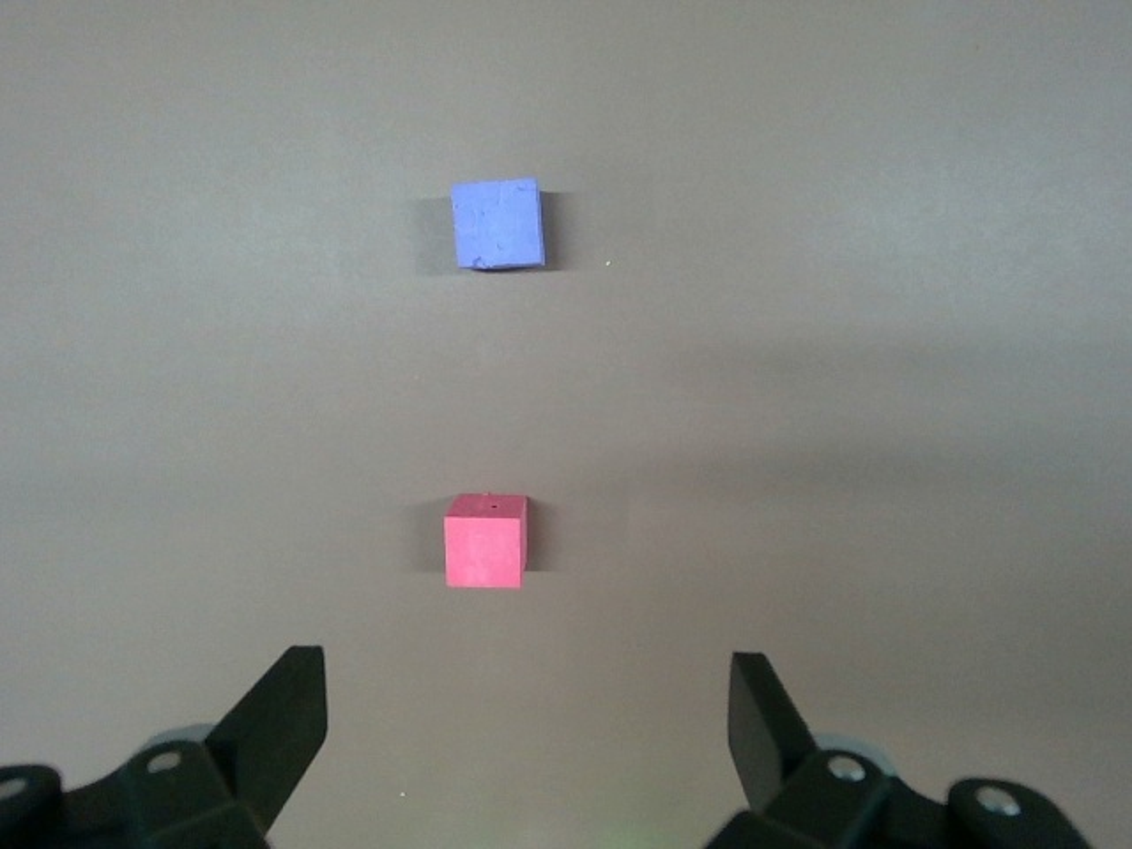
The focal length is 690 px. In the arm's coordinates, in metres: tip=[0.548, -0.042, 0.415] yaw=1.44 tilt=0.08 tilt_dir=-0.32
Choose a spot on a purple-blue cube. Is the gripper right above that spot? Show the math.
Purple-blue cube: at (497, 213)
Going straight down, the gripper lands at: (566, 424)
Offset right in the picture ≈ -0.045 m
Offset up in the picture ≈ 0.164 m
Picture right, in the arm's axes = (cos(yaw), sin(yaw)) = (cos(1.44), sin(1.44)) = (0.130, 0.991)
Picture up, in the arm's axes = (-sin(yaw), cos(yaw)) = (-0.991, 0.130)
Move = offset right × picture right + offset up × picture up = -0.045 × (0.130, 0.991) + 0.164 × (-0.991, 0.130) = (-0.168, -0.023) m
New position = tip + move = (0.548, -0.042) + (-0.168, -0.023) = (0.380, -0.065) m
Length of the move = √((-0.168)² + (-0.023)²) = 0.170 m
Lined up (within 0.02 m)? 0.170 ≥ 0.02, so no
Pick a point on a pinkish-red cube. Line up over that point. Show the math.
Pinkish-red cube: at (485, 526)
Going straight down, the gripper lands at: (566, 424)
Offset right in the picture ≈ -0.064 m
Offset up in the picture ≈ -0.072 m
Picture right, in the arm's axes = (cos(yaw), sin(yaw)) = (cos(1.44), sin(1.44)) = (0.130, 0.991)
Picture up, in the arm's axes = (-sin(yaw), cos(yaw)) = (-0.991, 0.130)
Move = offset right × picture right + offset up × picture up = -0.064 × (0.130, 0.991) + (-0.072) × (-0.991, 0.130) = (0.063, -0.073) m
New position = tip + move = (0.548, -0.042) + (0.063, -0.073) = (0.611, -0.115) m
Length of the move = √(0.063² + (-0.073)²) = 0.096 m
Lined up to begin with (within 0.02 m)? 0.096 ≥ 0.02, so no
